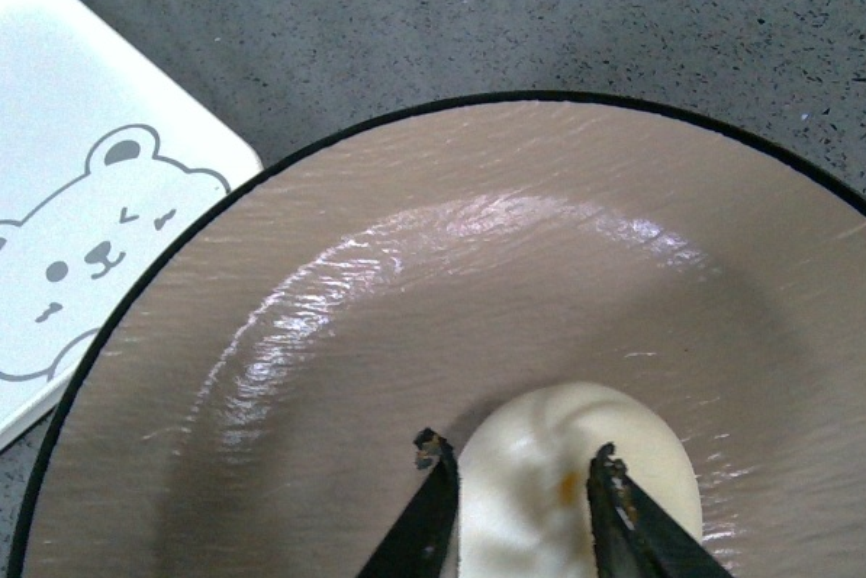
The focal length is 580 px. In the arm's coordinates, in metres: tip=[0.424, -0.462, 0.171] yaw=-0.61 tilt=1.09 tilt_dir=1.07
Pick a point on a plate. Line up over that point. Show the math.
Plate: pixel (434, 286)
Spot straight below the gripper: (518, 489)
Error right in the picture ≈ -0.026 m
Error up in the picture ≈ 0.074 m
Picture right, in the arm's axes = (cos(yaw), sin(yaw)) = (cos(-0.61), sin(-0.61)) = (0.820, -0.573)
Picture up, in the arm's axes = (-sin(yaw), cos(yaw)) = (0.573, 0.820)
Move = error right * picture right + error up * picture up = -0.026 * (0.820, -0.573) + 0.074 * (0.573, 0.820) = (0.021, 0.076) m
New position = tip + move = (0.424, -0.462) + (0.021, 0.076) = (0.445, -0.386) m
Length of the move = sqrt(0.021^2 + 0.076^2) = 0.079 m
Lined up already (within 0.02 m)? 0.079 >= 0.02, so no
